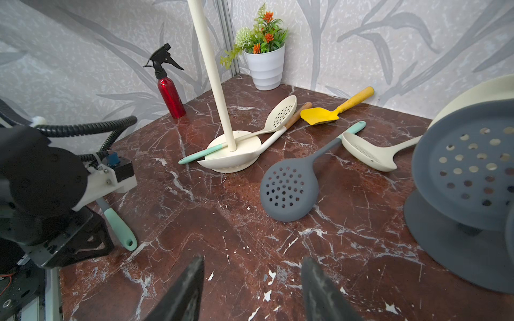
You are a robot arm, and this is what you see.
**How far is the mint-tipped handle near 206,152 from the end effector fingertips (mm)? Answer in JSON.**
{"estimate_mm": 361}

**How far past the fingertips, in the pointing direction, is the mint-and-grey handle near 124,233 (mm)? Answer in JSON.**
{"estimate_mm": 166}

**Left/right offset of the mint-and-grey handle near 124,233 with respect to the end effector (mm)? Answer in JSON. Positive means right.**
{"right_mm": -224}

